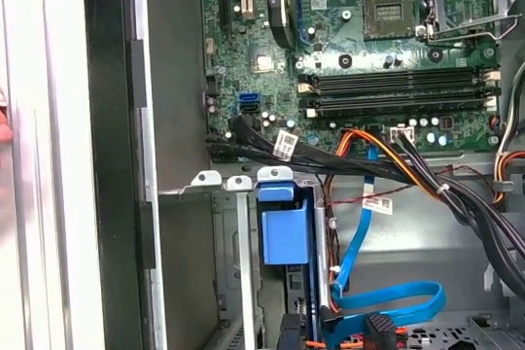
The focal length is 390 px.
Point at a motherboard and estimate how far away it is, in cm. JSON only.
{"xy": [321, 51], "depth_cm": 32.8}
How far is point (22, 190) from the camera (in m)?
0.367
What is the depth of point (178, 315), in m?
0.244
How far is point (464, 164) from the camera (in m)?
0.328
